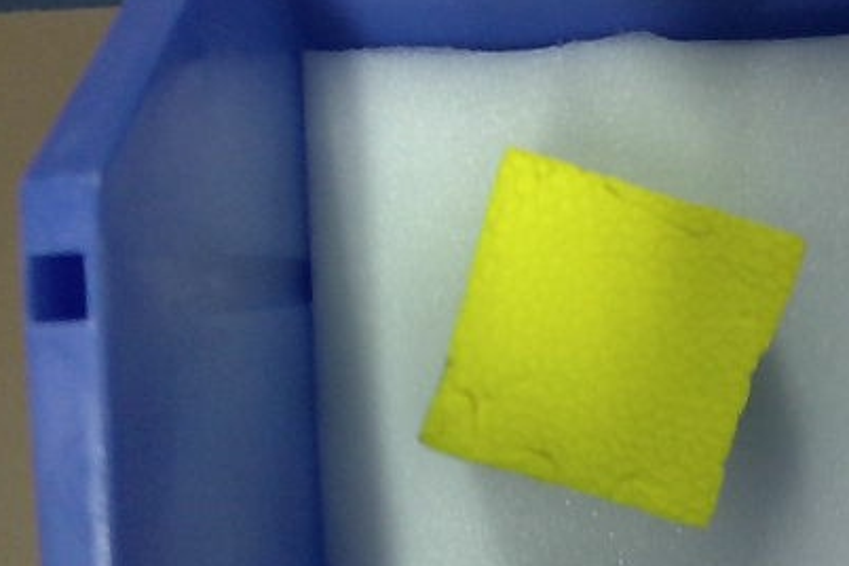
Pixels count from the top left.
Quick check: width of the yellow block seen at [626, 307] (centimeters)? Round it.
5 centimeters

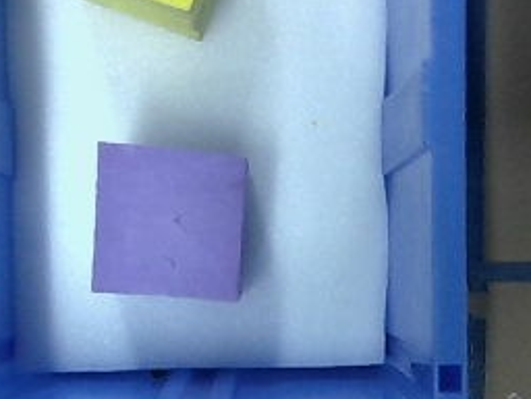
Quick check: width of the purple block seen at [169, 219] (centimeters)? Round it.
6 centimeters

